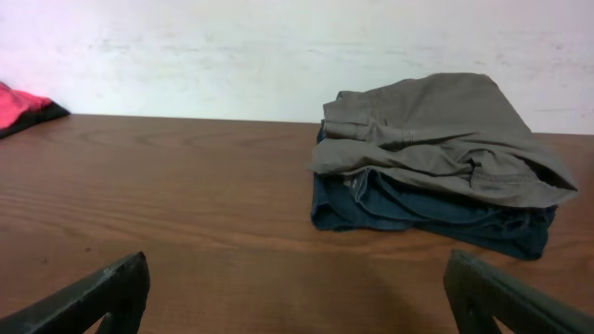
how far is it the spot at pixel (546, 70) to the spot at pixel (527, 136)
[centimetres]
27.1
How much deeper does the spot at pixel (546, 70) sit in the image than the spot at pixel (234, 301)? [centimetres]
25.3
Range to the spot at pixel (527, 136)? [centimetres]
35.7
